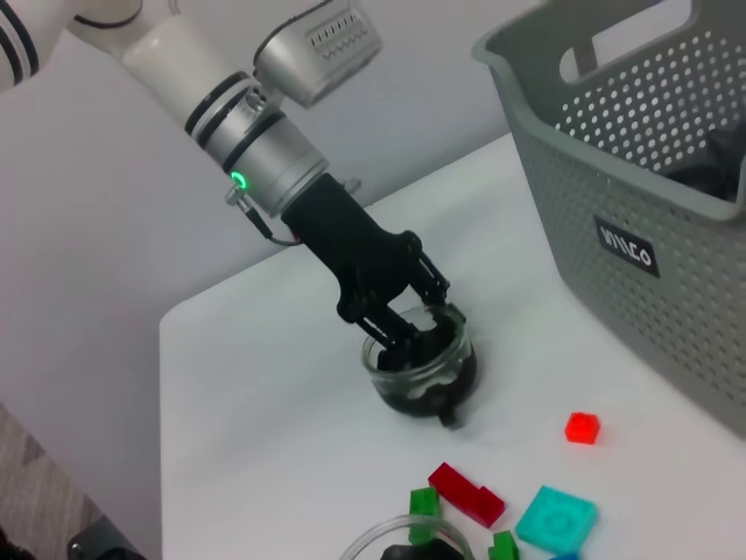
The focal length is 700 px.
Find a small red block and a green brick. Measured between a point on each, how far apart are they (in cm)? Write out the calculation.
Small red block: pixel (584, 426), depth ≈ 41.9 cm
Green brick: pixel (506, 539), depth ≈ 37.2 cm
Gap across the image ≈ 7.4 cm
Depth gap = 41.9 - 37.2 = 4.7 cm
Straight-line distance = sqrt(gap across the image^2 + depth gap^2) = sqrt(7.4^2 + 4.7^2) = 8.8 cm
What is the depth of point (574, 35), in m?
0.502
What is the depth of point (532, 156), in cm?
45.5
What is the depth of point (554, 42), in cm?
49.9
